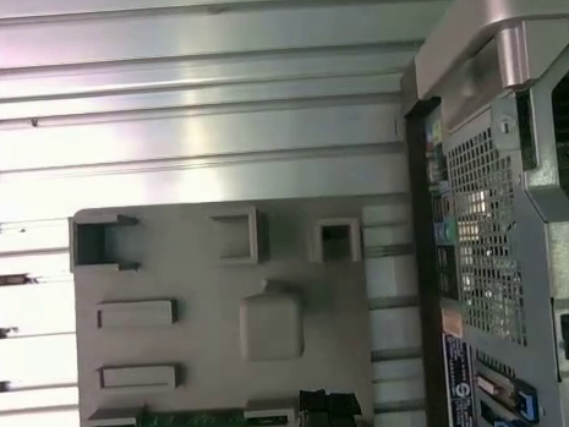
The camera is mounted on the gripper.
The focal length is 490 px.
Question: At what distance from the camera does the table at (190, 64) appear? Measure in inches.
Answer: 15 in

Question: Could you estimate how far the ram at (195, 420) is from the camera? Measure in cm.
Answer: 35 cm

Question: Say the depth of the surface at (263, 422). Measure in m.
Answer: 0.34 m

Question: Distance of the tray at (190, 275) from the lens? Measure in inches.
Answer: 14 in

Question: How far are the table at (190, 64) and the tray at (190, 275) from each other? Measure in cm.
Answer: 16 cm

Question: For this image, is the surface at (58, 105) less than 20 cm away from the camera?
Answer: No

